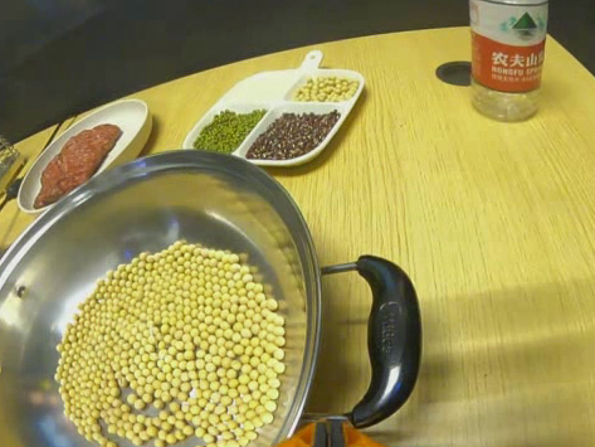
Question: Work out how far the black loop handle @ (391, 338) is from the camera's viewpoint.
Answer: 147 mm.

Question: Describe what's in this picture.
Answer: A wooden table holds a big metal pan of yellow beans, a white divided tray of green, dark red and pale beans, a white dish of red meat, and a clear bottle with a red label.

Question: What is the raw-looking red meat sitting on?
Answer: a white dish

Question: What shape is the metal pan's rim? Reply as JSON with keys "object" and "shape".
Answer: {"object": "metal pan rim", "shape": "round"}

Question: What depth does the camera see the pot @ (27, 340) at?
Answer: 269 mm.

